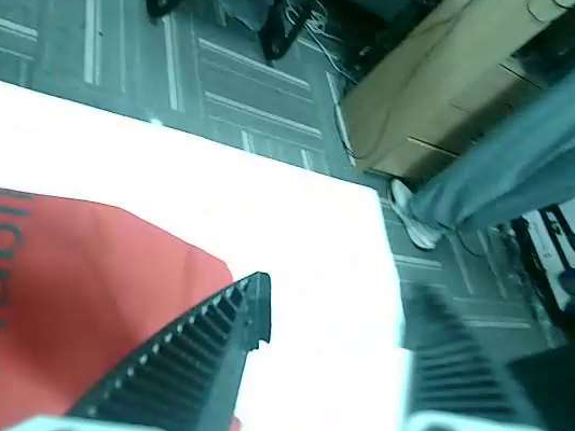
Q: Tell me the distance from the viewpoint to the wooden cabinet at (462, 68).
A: 141.5 cm.
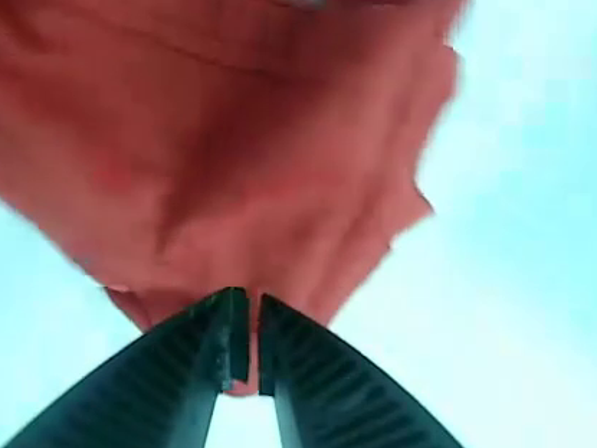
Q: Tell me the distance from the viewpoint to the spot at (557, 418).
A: 23.3 cm.
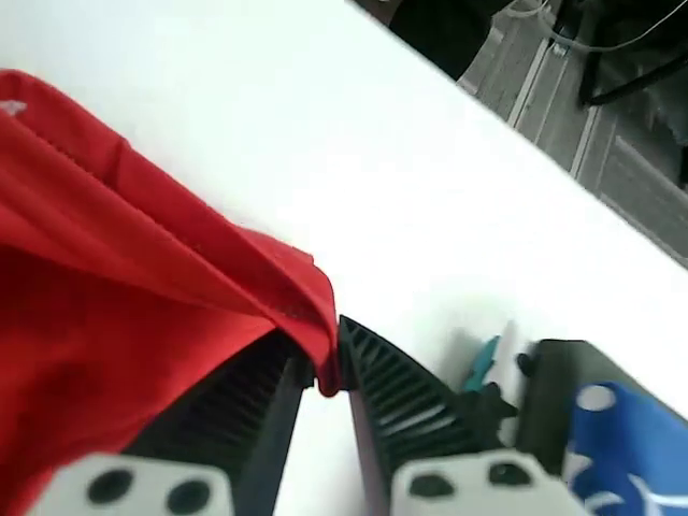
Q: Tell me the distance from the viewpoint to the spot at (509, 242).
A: 25.9 cm.
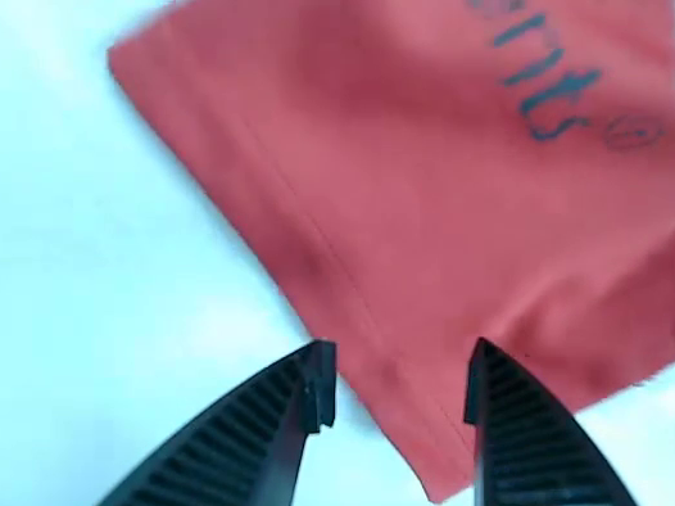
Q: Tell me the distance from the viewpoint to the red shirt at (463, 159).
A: 16.0 cm.
